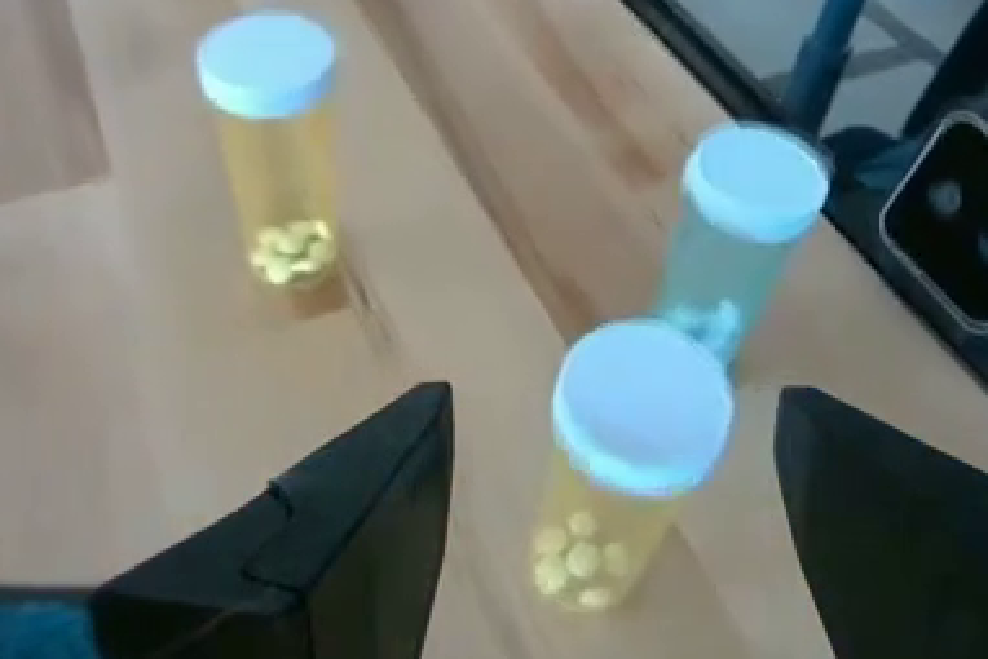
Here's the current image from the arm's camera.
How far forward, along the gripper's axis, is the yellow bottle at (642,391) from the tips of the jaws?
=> Looks like 1.6cm.
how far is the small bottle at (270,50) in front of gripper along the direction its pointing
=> Looks like 7.6cm.
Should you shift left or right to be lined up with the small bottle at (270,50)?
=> Looks like left.
